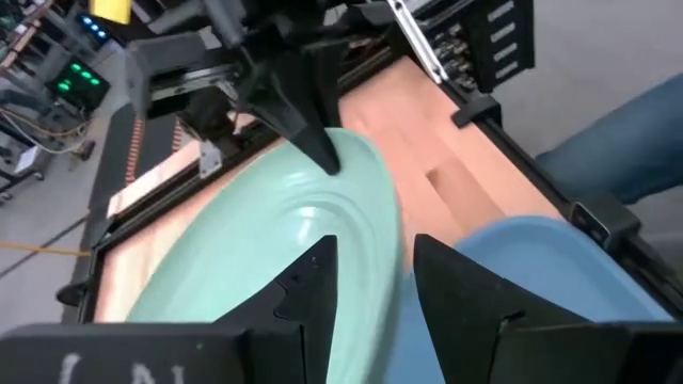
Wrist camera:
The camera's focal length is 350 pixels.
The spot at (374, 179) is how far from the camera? 18.2 centimetres
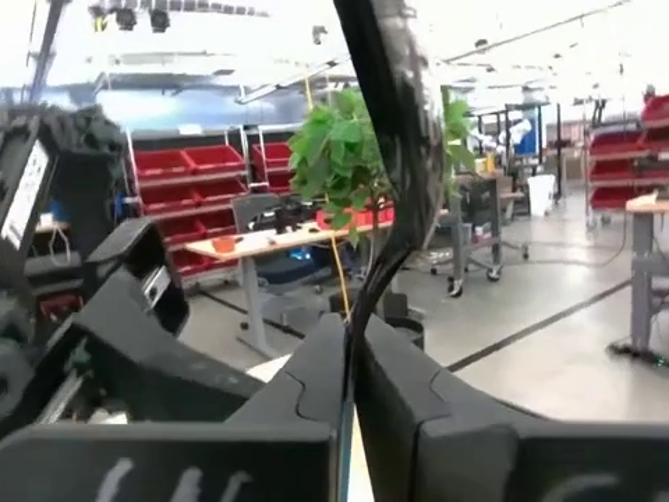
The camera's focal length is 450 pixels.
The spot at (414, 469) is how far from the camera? 6.1 centimetres
